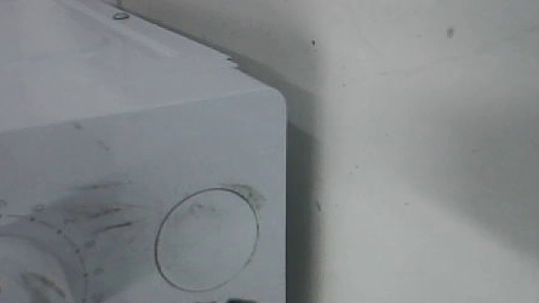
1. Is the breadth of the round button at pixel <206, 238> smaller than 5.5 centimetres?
yes
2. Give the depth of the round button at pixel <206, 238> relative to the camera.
around 19.0 centimetres
